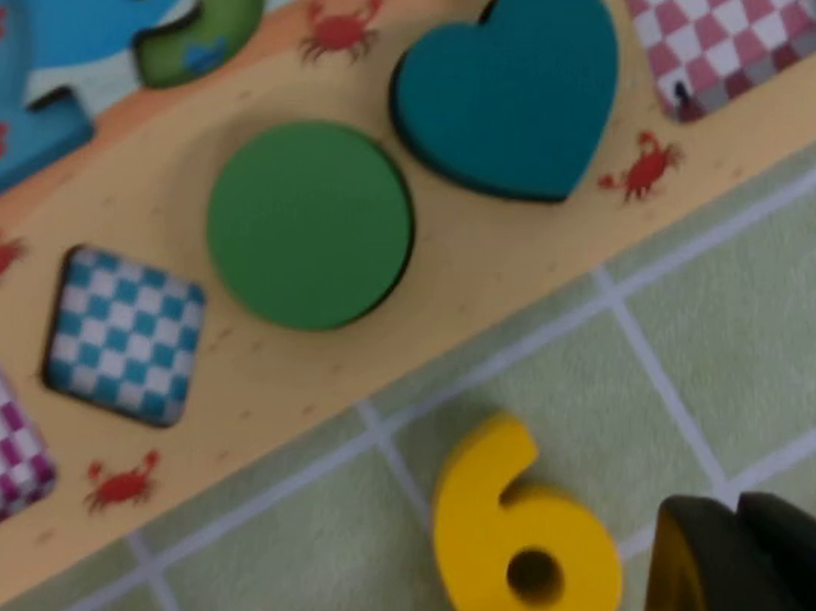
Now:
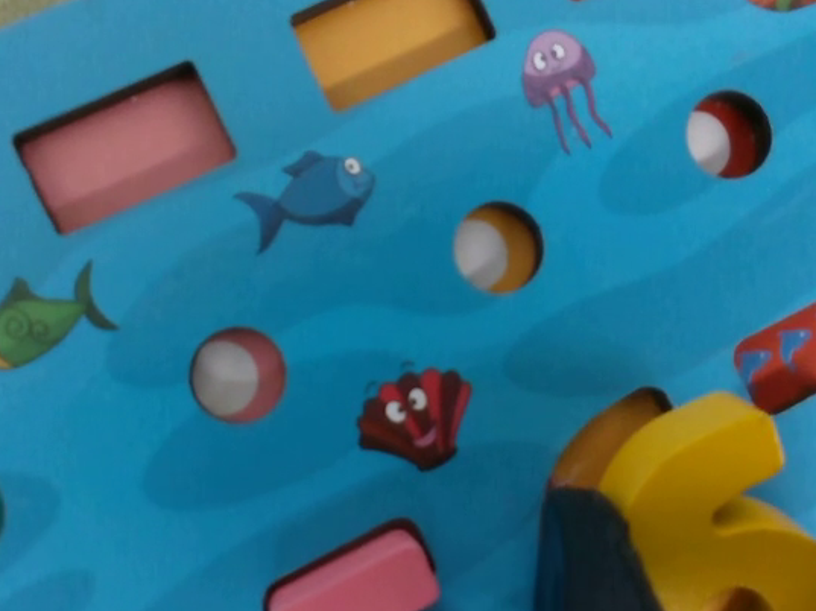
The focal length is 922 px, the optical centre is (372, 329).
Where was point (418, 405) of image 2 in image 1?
out of view
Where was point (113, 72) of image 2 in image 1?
out of view
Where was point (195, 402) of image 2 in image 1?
out of view
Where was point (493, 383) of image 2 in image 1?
out of view
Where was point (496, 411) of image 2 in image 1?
out of view
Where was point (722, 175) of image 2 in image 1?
out of view
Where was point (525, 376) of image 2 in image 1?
out of view
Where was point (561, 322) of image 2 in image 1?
out of view
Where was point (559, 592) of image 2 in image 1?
on the gripper
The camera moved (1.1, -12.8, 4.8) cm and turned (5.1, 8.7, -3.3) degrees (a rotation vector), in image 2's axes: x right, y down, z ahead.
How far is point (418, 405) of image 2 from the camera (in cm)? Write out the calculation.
Same point in image 1: out of view, so can't triangulate
Depth by eye ≈ 12.9 cm
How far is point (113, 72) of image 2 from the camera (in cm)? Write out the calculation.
Same point in image 1: out of view, so can't triangulate
Depth by eye ≈ 12.7 cm
